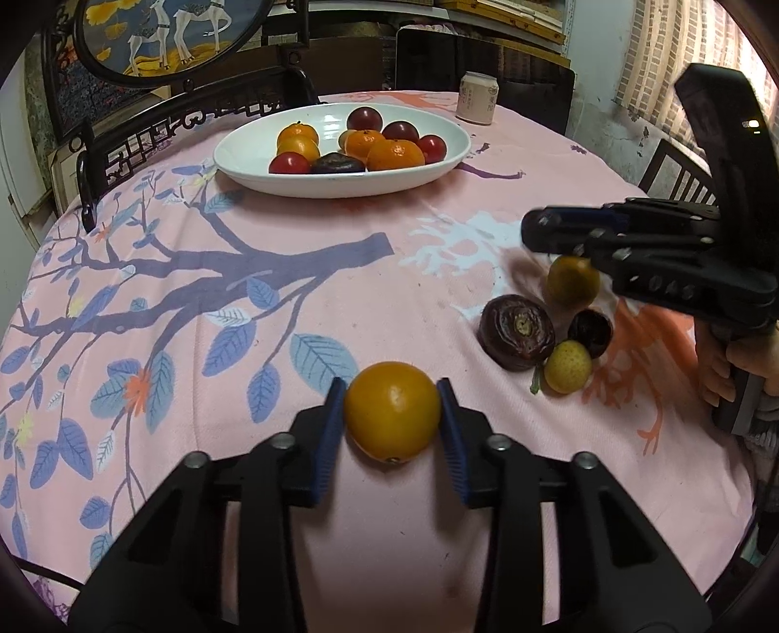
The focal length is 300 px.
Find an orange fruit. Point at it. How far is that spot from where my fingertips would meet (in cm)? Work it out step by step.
Where the fingertips would meet: at (389, 387), depth ≈ 13.1 cm
Orange fruit: at (392, 419), depth ≈ 9.5 cm
Forward = object depth − fingertip depth = 9.5 − 13.1 = -3.6 cm
Right of the fingertips ≈ 0.1 cm
Down from the fingertips ≈ 0.2 cm
Straight-line distance = √(forward² + right² + down²) = √((-3.6)² + 0.1² + 0.2²) = 3.6 cm
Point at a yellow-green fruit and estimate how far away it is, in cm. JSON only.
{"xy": [573, 280], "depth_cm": 14.6}
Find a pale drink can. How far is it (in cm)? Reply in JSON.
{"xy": [476, 98], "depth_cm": 38.2}
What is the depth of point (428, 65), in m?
2.058
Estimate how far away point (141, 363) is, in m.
0.123
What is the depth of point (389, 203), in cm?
22.3
